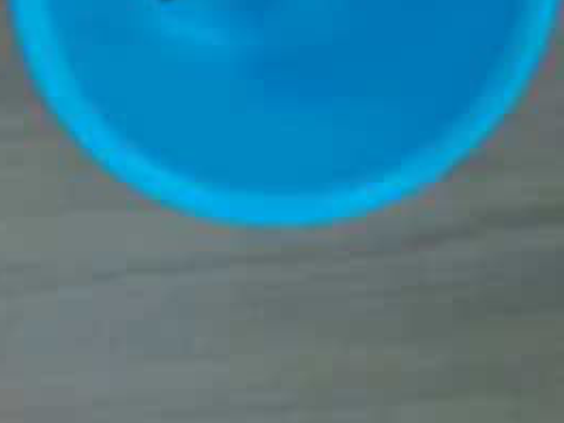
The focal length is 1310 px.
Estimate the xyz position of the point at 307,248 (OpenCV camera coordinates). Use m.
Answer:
(0.007, 0.010, 0.356)

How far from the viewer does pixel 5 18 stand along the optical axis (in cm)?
31.5

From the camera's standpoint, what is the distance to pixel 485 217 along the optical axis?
0.35 metres

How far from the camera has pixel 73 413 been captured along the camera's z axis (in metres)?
0.38

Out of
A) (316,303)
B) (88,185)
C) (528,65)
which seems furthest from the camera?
(316,303)

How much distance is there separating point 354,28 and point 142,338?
0.11m

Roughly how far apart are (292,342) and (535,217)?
0.248ft

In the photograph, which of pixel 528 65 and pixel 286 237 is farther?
pixel 286 237

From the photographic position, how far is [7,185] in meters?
0.34

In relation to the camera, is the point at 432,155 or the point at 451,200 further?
the point at 451,200

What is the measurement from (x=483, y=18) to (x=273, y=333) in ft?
0.45

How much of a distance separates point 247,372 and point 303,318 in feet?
0.08

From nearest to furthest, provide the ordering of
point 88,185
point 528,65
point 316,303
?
point 528,65 → point 88,185 → point 316,303

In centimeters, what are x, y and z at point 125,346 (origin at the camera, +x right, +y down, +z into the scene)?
(-4.4, 3.8, 36.8)

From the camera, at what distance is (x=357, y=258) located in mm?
358

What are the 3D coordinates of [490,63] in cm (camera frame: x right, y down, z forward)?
(4.0, -2.8, 25.3)

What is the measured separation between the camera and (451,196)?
1.149 feet

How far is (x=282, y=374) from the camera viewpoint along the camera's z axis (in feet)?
1.24

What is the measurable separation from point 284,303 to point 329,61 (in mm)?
84

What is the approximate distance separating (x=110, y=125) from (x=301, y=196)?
0.04 m

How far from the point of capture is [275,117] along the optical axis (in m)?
0.29

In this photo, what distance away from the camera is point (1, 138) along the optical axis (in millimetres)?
331
